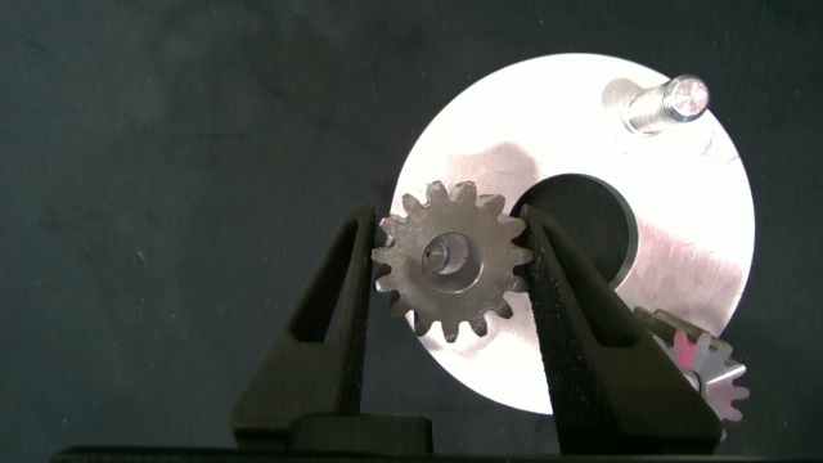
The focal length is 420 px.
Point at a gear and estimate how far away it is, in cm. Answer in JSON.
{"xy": [450, 252], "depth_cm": 11.9}
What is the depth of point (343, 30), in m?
0.158
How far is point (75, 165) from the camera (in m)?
0.164
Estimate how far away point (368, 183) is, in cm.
16.3
